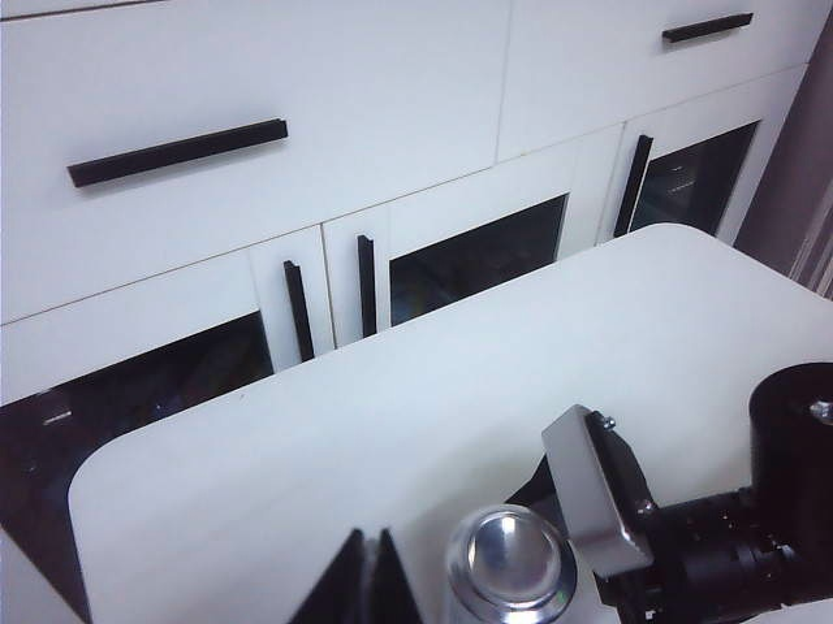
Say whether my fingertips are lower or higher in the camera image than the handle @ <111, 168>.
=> Lower.
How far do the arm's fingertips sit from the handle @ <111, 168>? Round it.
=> About 37 centimeters.
